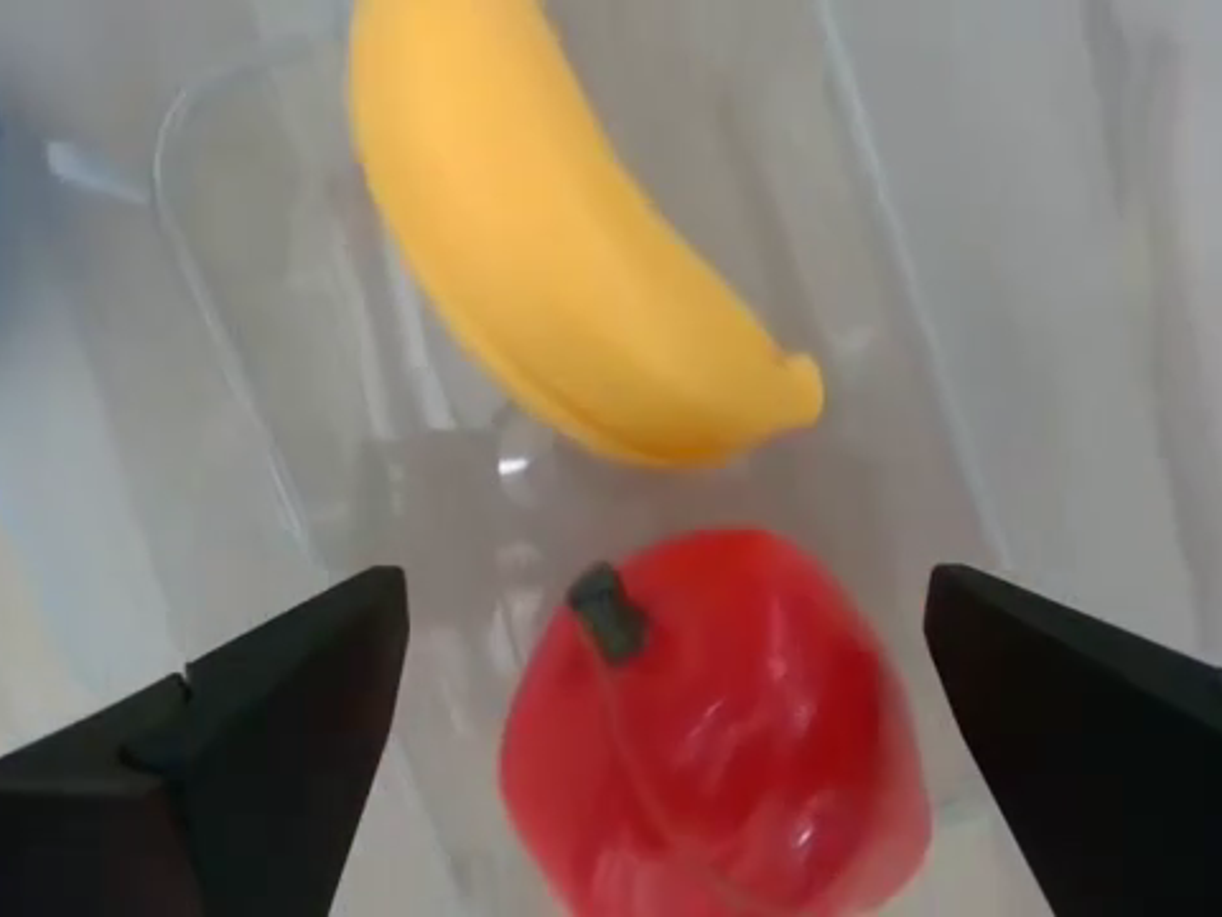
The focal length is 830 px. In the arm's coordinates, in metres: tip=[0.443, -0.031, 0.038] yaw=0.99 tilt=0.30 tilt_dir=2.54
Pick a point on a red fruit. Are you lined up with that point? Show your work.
Red fruit: pixel (709, 719)
Where the gripper would land: (676, 610)
Error right in the picture ≈ 0.003 m
Error up in the picture ≈ -0.008 m
Picture right, in the arm's axes = (cos(yaw), sin(yaw)) = (cos(0.99), sin(0.99)) = (0.549, 0.836)
Picture up, in the arm's axes = (-sin(yaw), cos(yaw)) = (-0.836, 0.549)
Move = error right · picture right + error up · picture up = 0.003 · (0.549, 0.836) + (-0.008) · (-0.836, 0.549) = (0.008, -0.002) m
Target = tip + move = (0.443, -0.031) + (0.008, -0.002) = (0.451, -0.033) m
Length of the move = √(0.008² + (-0.002)²) = 0.008 m
Lined up (within 0.02 m)? 0.008 < 0.02, so yes
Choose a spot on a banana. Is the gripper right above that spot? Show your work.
Banana: pixel (553, 243)
Where the gripper would land: (676, 610)
Error right in the picture ≈ -0.015 m
Error up in the picture ≈ 0.046 m
Picture right, in the arm's axes = (cos(yaw), sin(yaw)) = (cos(0.99), sin(0.99)) = (0.549, 0.836)
Picture up, in the arm's axes = (-sin(yaw), cos(yaw)) = (-0.836, 0.549)
Move = error right · picture right + error up · picture up = -0.015 · (0.549, 0.836) + 0.046 · (-0.836, 0.549) = (-0.047, 0.013) m
Target = tip + move = (0.443, -0.031) + (-0.047, 0.013) = (0.396, -0.018) m
Length of the move = √((-0.047)² + 0.013²) = 0.049 m
Lined up (within 0.02 m)? 0.049 ≥ 0.02, so no
